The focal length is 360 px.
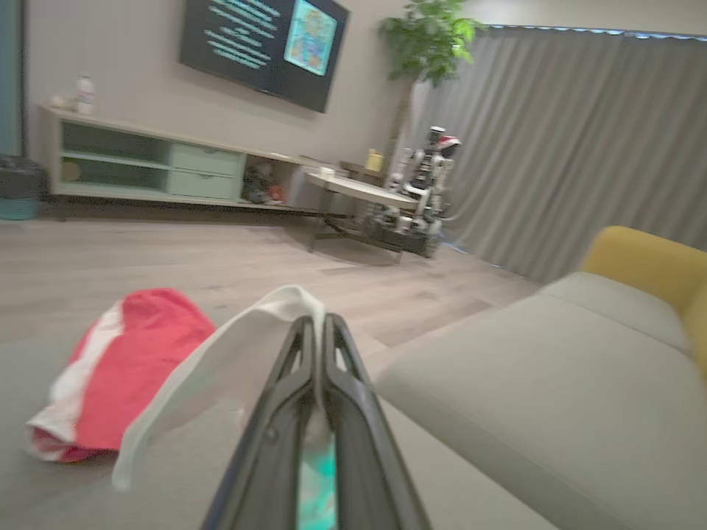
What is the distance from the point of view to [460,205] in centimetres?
402.5

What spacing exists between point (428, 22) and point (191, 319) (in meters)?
3.458

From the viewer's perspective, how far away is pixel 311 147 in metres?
3.152

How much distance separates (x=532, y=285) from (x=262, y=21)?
2.935 m

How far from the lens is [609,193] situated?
3255mm

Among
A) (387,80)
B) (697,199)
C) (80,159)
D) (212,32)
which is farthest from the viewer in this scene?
(387,80)

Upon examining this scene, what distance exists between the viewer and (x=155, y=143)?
208.5 centimetres

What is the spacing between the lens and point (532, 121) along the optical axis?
3599mm

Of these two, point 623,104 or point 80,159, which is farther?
point 623,104

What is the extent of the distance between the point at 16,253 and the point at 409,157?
262.3 cm

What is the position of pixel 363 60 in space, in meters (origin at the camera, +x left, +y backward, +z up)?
(-0.074, -3.217, 1.717)

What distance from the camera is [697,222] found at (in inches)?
115.17

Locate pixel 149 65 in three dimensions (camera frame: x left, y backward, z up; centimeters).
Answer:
(116.2, -202.2, 113.8)

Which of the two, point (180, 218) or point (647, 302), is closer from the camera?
point (647, 302)

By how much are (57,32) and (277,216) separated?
1.823 metres

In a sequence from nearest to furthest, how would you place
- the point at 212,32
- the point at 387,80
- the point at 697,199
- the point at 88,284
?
the point at 88,284, the point at 212,32, the point at 697,199, the point at 387,80

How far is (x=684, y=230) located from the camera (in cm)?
297.0

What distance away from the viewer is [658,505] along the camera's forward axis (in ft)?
1.575

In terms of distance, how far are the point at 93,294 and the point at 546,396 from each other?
1.352m

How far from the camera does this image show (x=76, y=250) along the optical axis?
1441 mm

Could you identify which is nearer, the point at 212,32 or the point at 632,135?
the point at 212,32

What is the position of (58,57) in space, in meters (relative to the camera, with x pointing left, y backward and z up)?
(1.473, -1.707, 1.049)

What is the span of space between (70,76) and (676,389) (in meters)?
2.697
